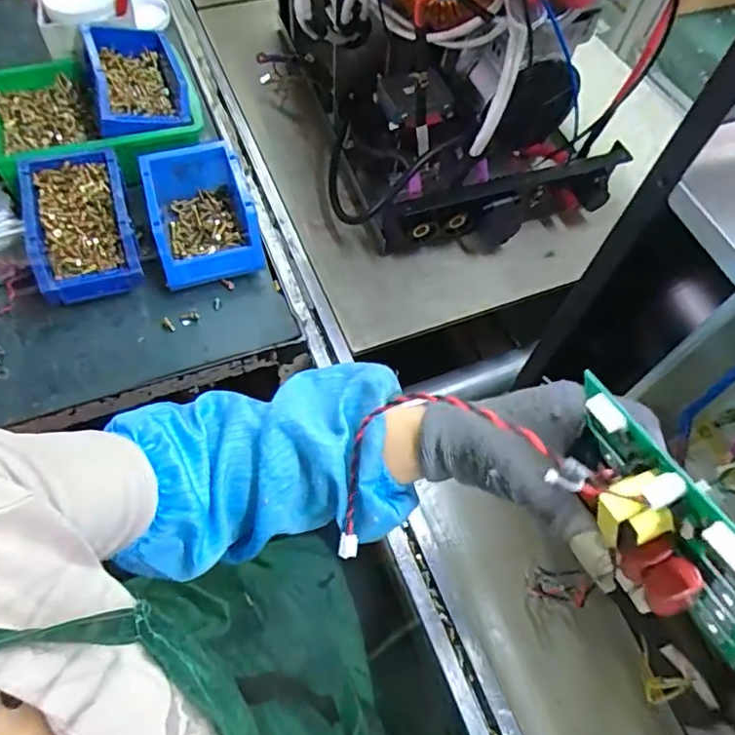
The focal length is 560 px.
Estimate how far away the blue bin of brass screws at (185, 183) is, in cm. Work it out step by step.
Edge pixels: (187, 147), (216, 281)
Physical size ≈ 15.4 cm
Size in the image = √((216 - 187)² + (281 - 147)²) = 137 px
Distance = focal length · physical size / size in the image = 560 · 15.4 / 137 = 62.9 cm
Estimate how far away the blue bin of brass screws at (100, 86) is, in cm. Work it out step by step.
Edge pixels: (106, 25), (123, 136)
Physical size ≈ 13.5 cm
Size in the image = √((123 - 106)² + (136 - 25)²) = 112 px
Distance = focal length · physical size / size in the image = 560 · 13.5 / 112 = 67.5 cm
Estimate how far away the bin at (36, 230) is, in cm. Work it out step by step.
Edge pixels: (64, 156), (92, 300)
Physical size ≈ 16.1 cm
Size in the image = √((92 - 64)² + (300 - 156)²) = 147 px
Distance = focal length · physical size / size in the image = 560 · 16.1 / 147 = 61.3 cm
